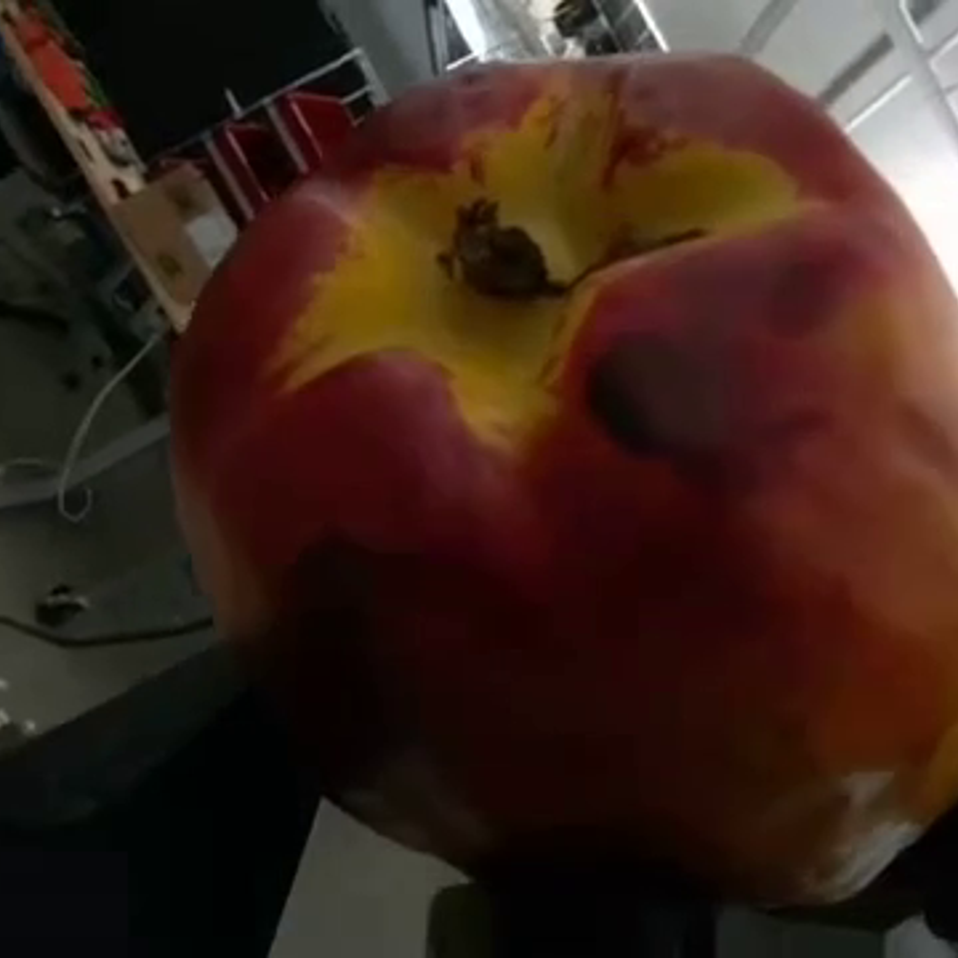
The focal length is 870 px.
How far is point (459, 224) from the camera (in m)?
0.070
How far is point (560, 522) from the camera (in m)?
0.061
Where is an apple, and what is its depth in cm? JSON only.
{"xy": [581, 400], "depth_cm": 6.1}
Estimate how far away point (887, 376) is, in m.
0.062
